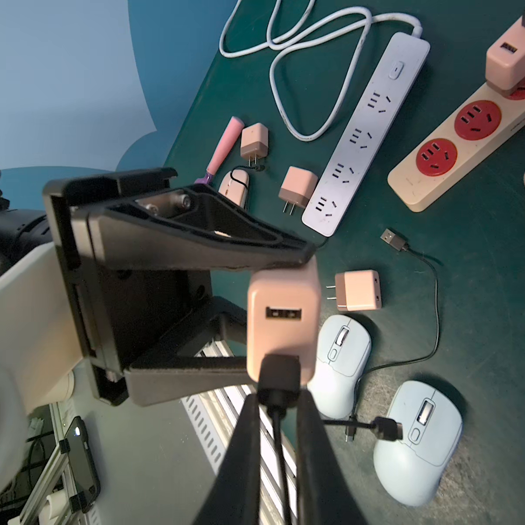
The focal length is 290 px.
The estimated depth of the black USB plug @ (279, 379) from the camera is 9.1 cm.
The white power strip @ (365, 136) has a width of 4.5 cm.
The distance from the white power strip @ (365, 136) to the black USB plug @ (279, 379) is 31.5 cm.
